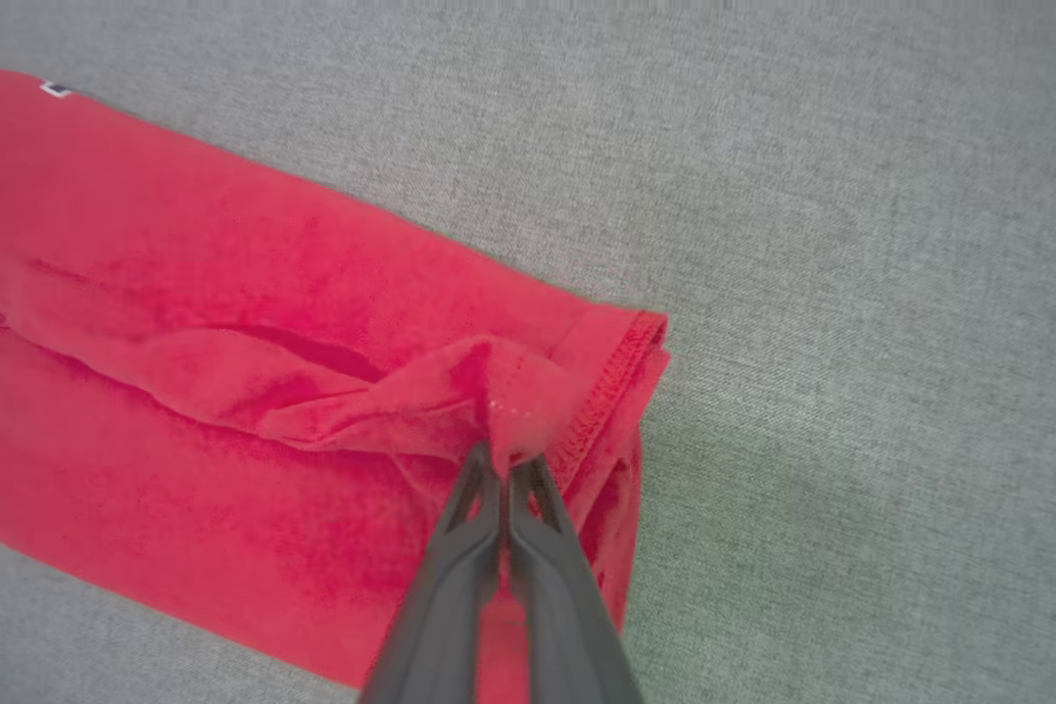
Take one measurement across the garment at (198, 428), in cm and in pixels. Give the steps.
Actual span ~ 13.9 cm
Opposite edges: (134, 597), (294, 176)
Span in the image = sqrt((294 - 134)**2 + (597 - 176)**2) = 450 px
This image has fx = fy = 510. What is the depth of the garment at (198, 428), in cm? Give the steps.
Depth = focal length * actual span / span in the image = 510 * 13.9 / 450 = 15.8 cm
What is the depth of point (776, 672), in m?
0.132
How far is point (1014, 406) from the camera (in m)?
0.134
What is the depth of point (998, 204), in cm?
14.3
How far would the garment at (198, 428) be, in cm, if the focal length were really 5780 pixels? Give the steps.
Depth = focal length * actual span / span in the image = 5780 * 13.9 / 450 = 178.5 cm
